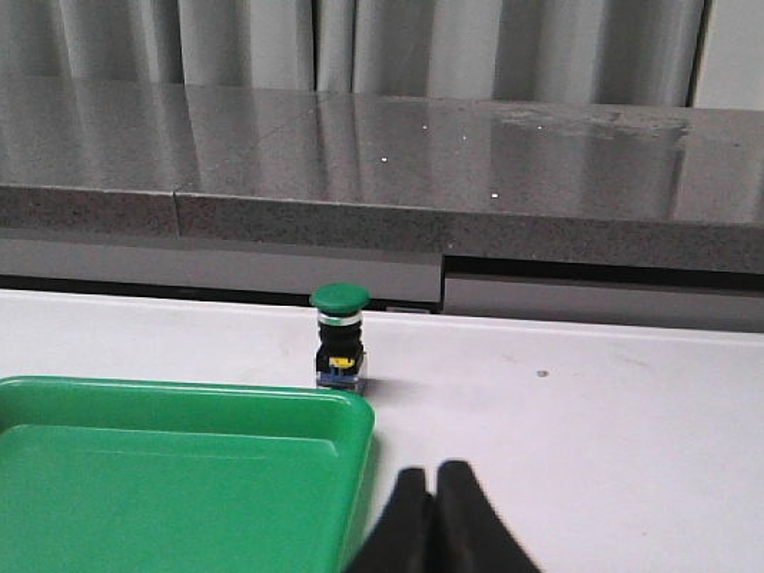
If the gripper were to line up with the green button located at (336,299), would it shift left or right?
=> left
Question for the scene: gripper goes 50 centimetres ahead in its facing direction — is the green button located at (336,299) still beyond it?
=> no
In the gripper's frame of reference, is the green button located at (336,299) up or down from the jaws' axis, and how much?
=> 7.3 centimetres down
